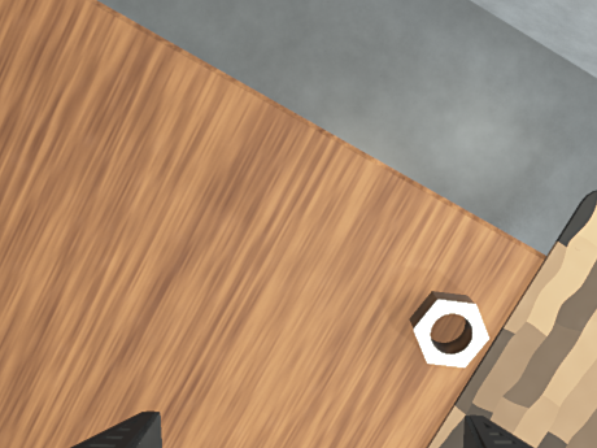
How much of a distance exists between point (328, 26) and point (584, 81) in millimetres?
475

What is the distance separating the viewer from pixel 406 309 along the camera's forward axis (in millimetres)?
228

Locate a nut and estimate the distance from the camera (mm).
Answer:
[458, 346], 221 mm

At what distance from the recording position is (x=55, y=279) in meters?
0.23

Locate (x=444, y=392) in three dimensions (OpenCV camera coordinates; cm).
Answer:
(6.1, 7.1, 23.2)

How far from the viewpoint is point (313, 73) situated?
103.1 cm

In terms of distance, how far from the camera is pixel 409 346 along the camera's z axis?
0.23 meters

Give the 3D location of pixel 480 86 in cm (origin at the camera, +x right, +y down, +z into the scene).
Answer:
(33.3, -25.0, 101.7)

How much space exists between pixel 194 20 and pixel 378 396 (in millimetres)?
932

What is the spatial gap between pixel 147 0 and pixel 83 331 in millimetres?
922

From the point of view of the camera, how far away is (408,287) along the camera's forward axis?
0.742ft

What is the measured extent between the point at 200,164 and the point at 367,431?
0.13m

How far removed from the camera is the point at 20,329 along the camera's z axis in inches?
9.36

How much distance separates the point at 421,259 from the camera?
22.4 centimetres

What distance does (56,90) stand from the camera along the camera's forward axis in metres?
0.22
